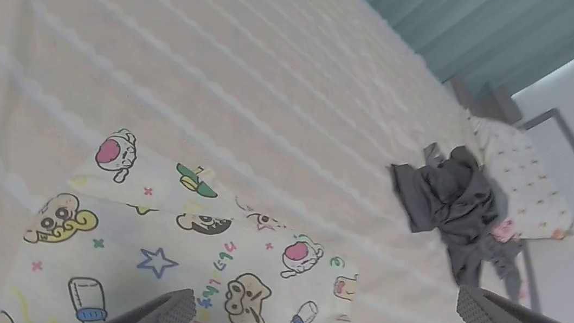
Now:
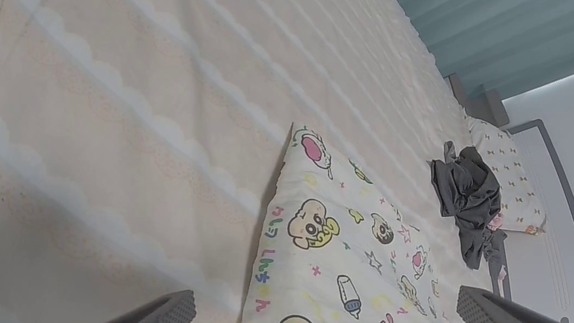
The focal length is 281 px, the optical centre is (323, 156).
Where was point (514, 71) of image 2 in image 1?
[519, 61]
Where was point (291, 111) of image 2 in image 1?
[121, 116]
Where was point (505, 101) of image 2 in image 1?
[515, 96]
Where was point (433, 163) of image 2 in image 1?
[393, 168]
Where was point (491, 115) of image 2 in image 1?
[501, 112]
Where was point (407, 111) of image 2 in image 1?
[356, 112]
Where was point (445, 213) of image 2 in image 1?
[415, 228]
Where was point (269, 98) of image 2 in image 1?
[95, 106]
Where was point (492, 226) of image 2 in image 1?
[501, 237]
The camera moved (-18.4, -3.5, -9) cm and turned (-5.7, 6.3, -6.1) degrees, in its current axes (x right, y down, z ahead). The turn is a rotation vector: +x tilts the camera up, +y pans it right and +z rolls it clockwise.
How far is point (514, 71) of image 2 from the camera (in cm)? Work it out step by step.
Match in image 1: (519, 61)
Lens distortion: too large to triangulate
Depth by eye ≈ 163.7 cm
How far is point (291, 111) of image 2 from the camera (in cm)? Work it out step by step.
Match in image 1: (121, 116)
Lens distortion: too large to triangulate
Depth by eye ≈ 30.7 cm
